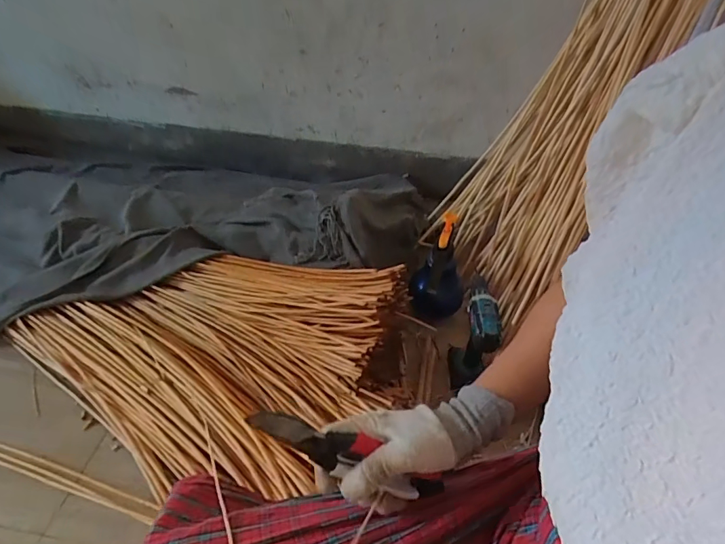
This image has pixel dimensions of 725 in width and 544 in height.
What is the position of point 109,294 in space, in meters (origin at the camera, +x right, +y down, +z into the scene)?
(-0.560, 0.050, 0.963)

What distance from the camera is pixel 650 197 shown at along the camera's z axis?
9.46 inches

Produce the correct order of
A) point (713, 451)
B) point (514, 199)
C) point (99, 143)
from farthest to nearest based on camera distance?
point (99, 143) > point (514, 199) > point (713, 451)

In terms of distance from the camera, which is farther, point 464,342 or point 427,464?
point 464,342

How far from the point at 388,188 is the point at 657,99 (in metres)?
1.168

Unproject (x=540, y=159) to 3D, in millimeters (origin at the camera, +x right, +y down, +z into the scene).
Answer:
(434, -273, 1061)

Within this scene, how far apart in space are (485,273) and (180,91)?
3.456 ft

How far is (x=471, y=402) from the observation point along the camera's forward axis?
1.303ft

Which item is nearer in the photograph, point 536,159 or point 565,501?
point 565,501

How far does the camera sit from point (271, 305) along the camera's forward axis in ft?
3.026

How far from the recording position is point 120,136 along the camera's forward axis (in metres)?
1.446

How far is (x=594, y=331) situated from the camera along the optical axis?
0.253 metres

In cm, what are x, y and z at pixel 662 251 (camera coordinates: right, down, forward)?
(15.5, -1.0, 22.6)

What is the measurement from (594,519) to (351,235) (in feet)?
2.870

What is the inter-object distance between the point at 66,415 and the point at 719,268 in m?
1.052

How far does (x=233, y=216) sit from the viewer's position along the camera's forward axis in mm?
1100

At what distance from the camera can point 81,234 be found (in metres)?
1.084

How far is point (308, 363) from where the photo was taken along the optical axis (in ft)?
2.798

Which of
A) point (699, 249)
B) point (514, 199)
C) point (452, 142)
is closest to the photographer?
point (699, 249)

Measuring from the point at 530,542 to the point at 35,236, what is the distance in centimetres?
125.8

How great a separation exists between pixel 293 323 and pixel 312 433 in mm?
545

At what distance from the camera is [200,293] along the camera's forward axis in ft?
3.226
